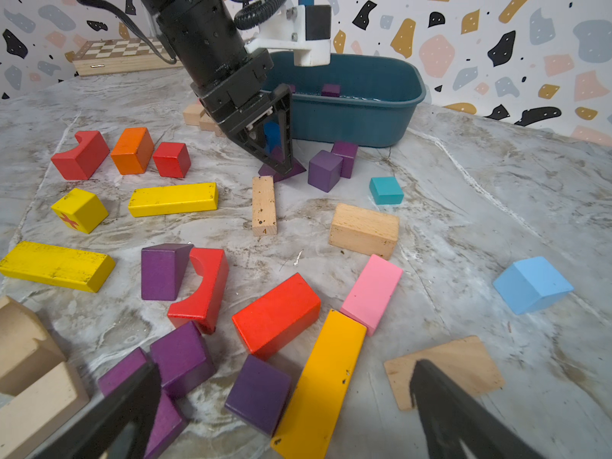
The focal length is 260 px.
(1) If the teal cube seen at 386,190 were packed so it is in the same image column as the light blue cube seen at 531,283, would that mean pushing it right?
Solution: yes
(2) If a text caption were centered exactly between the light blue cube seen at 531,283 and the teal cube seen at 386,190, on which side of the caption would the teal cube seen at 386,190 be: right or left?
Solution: left
